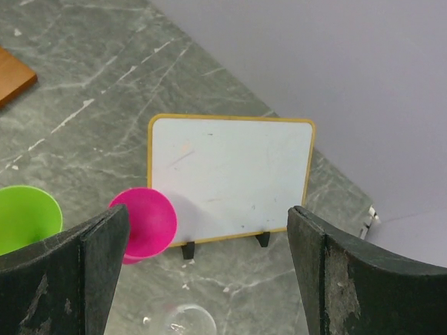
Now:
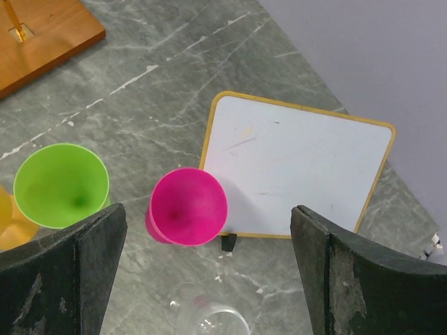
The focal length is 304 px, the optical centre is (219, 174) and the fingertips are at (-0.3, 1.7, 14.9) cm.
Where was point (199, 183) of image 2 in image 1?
[148, 201]
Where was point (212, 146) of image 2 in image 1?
[156, 166]
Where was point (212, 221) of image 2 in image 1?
[166, 232]
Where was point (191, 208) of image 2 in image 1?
[146, 225]
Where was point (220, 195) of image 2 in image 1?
[168, 207]
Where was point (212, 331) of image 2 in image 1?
[186, 334]
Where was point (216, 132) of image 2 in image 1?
[157, 152]
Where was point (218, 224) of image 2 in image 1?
[171, 233]
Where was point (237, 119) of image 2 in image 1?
[174, 137]
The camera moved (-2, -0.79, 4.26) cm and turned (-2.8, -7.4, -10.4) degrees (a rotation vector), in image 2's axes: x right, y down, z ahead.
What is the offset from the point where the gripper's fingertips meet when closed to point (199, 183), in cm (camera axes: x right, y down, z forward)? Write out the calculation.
In image 1: (148, 201)
Lens distortion: small
Corrected for the turn = (148, 201) rotated by (2.8, 7.4, 10.4) degrees = (186, 176)
Parallax in x = 186 - 199 = -13 px
Pixels from centre = 186 - 219 = -33 px
Depth = (focal length · move right - pixels from centre · move ahead) / parallax = (304 · (-2) - (-33) · 4.26) / (-13) = (-608 - (-140.58)) / (-13) = -467.42 / (-13) = 36.0 cm
Right of the camera = (x - centre x) · depth / focal length = (199 - 219) · 36.0 / 304 = -2.4 cm
Down from the camera = (y - centre y) · depth / focal length = (183 - 174) · 36.0 / 304 = 1.1 cm
From the fingertips = (right, down, depth) - fingertips = (-2.4, 1.1, 36.0) - (-0.3, 1.7, 14.9) = (-2.1, -0.6, 21.1) cm
Would the fingertips close on that exact spot? no
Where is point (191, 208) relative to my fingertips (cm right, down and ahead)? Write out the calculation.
In image 1: (146, 225)
Lens distortion: small, but the point shifts too little to triangulate reliably
Depth ≈ 40.9 cm
Right of the camera = (x - centre x) · depth / focal length = (191 - 219) · 40.9 / 304 = -3.8 cm
Down from the camera = (y - centre y) · depth / focal length = (208 - 174) · 40.9 / 304 = 4.6 cm
From the fingertips = (right, down, depth) - fingertips = (-3.8, 4.6, 40.9) - (-0.3, 1.7, 14.9) = (-3.5, 2.9, 26.0) cm
Would the fingertips close on that exact spot? no
